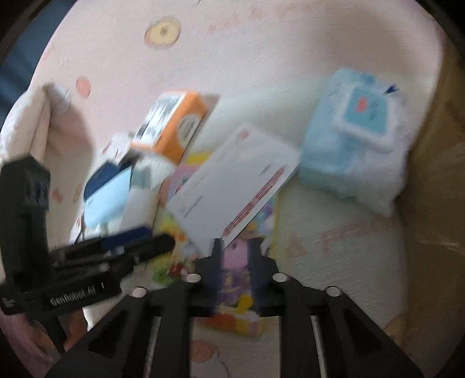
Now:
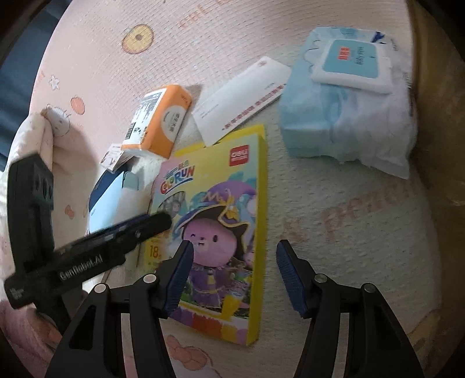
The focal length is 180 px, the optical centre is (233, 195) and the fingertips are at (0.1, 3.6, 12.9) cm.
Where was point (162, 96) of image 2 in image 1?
[180, 102]
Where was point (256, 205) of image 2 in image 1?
[272, 222]
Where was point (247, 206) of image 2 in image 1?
[265, 223]
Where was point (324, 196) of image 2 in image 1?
[325, 220]
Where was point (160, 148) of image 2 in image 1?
[172, 153]
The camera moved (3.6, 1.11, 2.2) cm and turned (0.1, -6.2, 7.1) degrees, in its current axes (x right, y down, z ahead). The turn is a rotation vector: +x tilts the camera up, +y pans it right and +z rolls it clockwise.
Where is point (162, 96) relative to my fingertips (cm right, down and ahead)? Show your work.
Same point in image 1: (180, 102)
Lens distortion: too large to triangulate
Depth by eye: about 22.4 cm
Right of the camera: about -10.5 cm
Down from the camera: about -14.9 cm
Offset = (right, down, depth) - fingertips = (-10.5, -14.9, 22.4) - (0.1, 3.6, 12.9) = (-10.6, -18.5, 9.5) cm
Between the fingers? no
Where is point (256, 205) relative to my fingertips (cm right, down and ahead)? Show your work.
Same point in image 1: (272, 222)
Lens distortion: small
Without the rotation = (272, 222) rotated by (-0.1, 6.2, -7.1) degrees = (296, 217)
Parallax in x = 296 - 256 = 40 px
Pixels from centre = 296 - 233 = 63 px
Depth = (focal length * move right - pixels from centre * move ahead) / parallax = (180 * 3.6 - 63 * 2.2) / 40 = (648 - 138.6) / 40 = 509.4 / 40 = 12.7 cm
Right of the camera = (x - centre x) * depth / focal length = (256 - 233) * 12.7 / 180 = 1.6 cm
Down from the camera = (y - centre y) * depth / focal length = (205 - 195) * 12.7 / 180 = 0.7 cm
Offset = (right, down, depth) - fingertips = (1.6, 0.7, 12.7) - (0.1, 3.6, 12.9) = (1.5, -2.9, -0.2) cm
Between the fingers? no
